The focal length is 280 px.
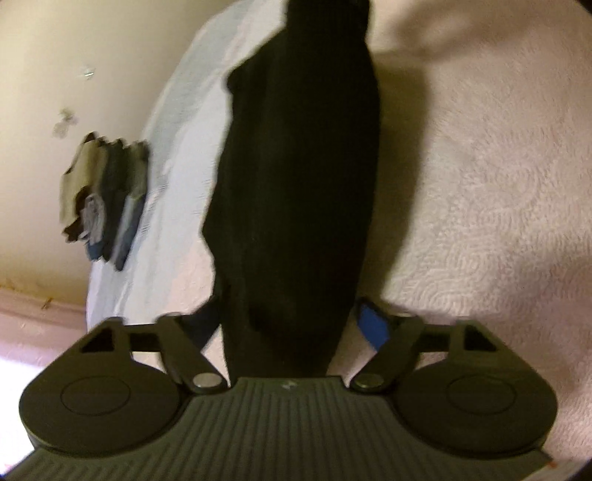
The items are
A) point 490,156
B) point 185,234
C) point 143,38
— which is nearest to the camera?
point 490,156

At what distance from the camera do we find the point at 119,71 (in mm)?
1279

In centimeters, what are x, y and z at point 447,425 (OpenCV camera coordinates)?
(3.4, 4.1, 4.5)

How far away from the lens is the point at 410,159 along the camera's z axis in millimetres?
151

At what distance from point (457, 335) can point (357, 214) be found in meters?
0.076

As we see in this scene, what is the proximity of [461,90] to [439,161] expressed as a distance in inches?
1.99

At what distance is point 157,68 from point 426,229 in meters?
1.975

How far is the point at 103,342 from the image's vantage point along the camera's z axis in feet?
0.243

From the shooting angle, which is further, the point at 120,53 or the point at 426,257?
the point at 120,53

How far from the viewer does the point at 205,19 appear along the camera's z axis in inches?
47.67

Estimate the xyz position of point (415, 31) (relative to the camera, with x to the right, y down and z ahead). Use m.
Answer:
(0.093, -0.164, 0.153)

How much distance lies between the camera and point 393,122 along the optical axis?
0.164 metres

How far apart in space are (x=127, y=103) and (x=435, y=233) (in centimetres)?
204.8

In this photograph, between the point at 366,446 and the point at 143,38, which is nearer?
the point at 366,446

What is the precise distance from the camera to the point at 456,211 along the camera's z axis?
0.414ft

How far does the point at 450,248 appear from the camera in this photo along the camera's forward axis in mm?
126

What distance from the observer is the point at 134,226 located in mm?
620

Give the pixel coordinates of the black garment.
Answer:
[300,178]
